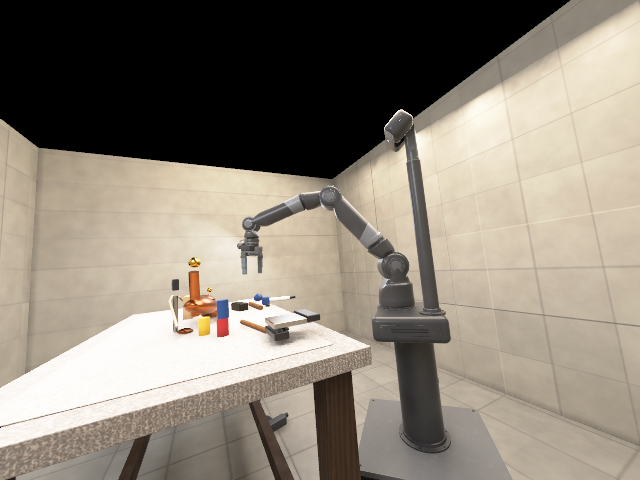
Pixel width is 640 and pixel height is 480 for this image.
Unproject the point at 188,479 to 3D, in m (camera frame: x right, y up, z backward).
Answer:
(-0.669, -1.218, -1.202)

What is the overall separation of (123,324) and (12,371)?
70.84 inches

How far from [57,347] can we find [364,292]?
10.828 ft

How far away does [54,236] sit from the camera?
238.7 centimetres

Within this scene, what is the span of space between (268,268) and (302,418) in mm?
1954

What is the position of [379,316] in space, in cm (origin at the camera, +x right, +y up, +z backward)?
(22.2, -28.6, -88.2)

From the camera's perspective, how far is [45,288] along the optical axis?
2310 millimetres

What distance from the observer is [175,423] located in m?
0.468

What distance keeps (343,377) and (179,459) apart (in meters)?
1.373

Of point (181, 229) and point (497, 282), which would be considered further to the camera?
point (181, 229)

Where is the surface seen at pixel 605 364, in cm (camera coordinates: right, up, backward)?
(155.6, -67.9, -128.8)

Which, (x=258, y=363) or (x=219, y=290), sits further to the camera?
(x=219, y=290)

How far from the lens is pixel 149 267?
2696mm

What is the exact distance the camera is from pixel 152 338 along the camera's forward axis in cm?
96.5

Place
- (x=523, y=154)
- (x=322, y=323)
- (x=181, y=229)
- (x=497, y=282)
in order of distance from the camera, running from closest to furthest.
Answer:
(x=523, y=154), (x=497, y=282), (x=181, y=229), (x=322, y=323)

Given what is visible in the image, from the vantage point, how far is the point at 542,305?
152.4 centimetres

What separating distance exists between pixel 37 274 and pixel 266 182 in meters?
2.561

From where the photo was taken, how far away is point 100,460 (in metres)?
1.377

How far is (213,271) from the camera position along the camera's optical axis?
117.28 inches

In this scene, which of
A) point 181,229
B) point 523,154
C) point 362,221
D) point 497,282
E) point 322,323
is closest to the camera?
point 362,221

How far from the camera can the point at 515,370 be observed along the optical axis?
1.664 meters

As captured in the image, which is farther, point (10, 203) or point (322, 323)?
point (322, 323)

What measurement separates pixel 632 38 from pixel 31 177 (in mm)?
4557
